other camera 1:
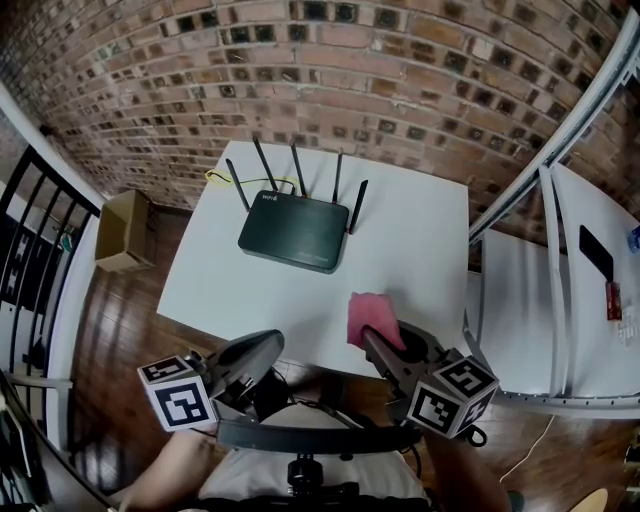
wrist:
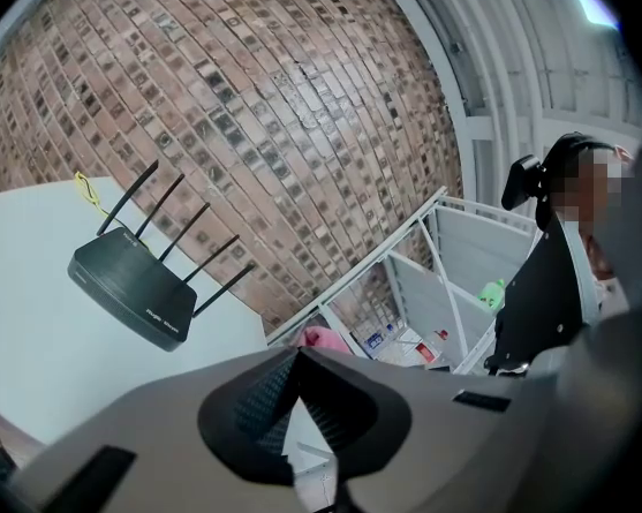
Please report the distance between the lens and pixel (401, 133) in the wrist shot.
Approximately 722 mm

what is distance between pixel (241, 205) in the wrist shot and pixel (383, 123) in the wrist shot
Approximately 710 mm

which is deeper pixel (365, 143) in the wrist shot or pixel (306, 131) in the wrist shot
Pixel (365, 143) in the wrist shot

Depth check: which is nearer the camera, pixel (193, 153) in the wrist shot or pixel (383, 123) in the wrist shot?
Pixel (193, 153) in the wrist shot

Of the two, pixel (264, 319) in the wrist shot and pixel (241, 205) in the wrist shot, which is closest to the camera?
Pixel (241, 205) in the wrist shot

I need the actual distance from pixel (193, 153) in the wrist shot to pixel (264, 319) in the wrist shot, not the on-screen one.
Approximately 743 mm

